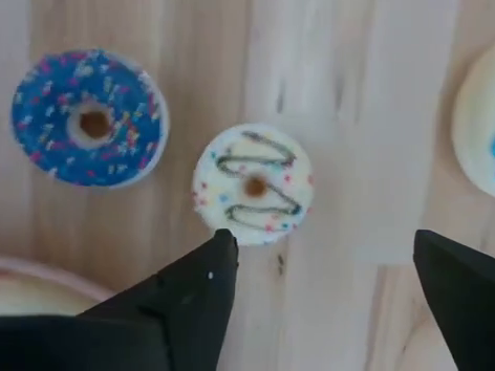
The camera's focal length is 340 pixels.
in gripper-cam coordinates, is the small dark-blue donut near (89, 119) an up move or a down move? Up
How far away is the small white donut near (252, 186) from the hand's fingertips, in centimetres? Roughly 4.1 centimeters
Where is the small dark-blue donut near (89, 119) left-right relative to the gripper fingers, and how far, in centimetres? Left by 8.2 centimeters
